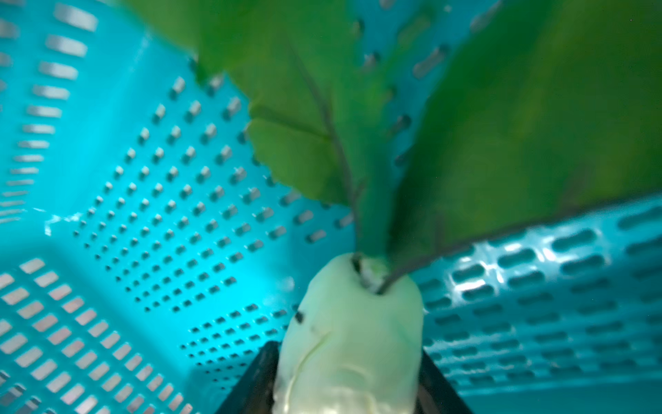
In normalised coordinates running from -1 at the left edge to +1 at the right edge, is the teal basket at [107, 186]'s horizontal coordinate negative or positive?
=> Negative.
Gust hitting the teal basket at [107, 186] on its centre-facing side: would it move left or right in the photo?
=> Left.
